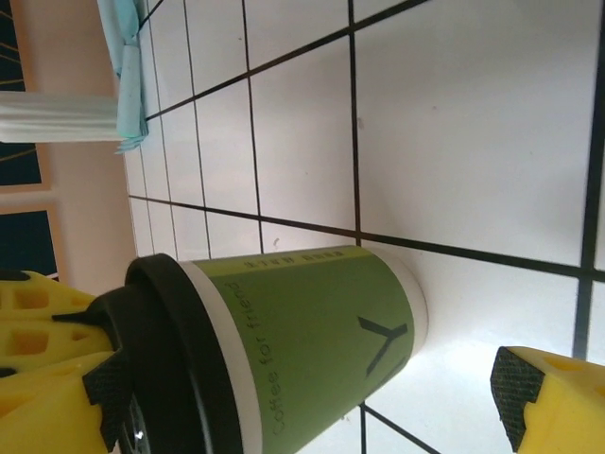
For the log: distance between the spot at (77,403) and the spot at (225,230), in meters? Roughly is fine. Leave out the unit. 0.25
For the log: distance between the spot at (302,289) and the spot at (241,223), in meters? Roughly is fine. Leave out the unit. 0.18
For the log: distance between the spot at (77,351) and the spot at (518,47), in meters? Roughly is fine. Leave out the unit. 0.17
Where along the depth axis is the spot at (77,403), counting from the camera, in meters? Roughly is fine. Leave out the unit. 0.07
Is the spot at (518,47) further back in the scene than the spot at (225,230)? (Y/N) N
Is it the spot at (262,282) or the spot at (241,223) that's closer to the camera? spot at (262,282)
